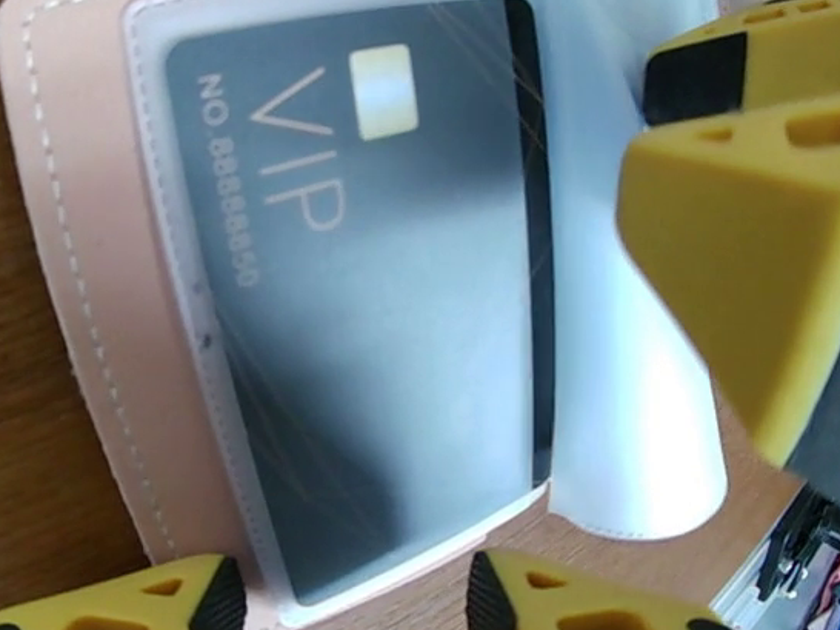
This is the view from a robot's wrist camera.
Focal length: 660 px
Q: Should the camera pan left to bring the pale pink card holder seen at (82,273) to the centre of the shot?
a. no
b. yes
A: b. yes
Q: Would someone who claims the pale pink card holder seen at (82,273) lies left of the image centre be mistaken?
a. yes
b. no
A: b. no
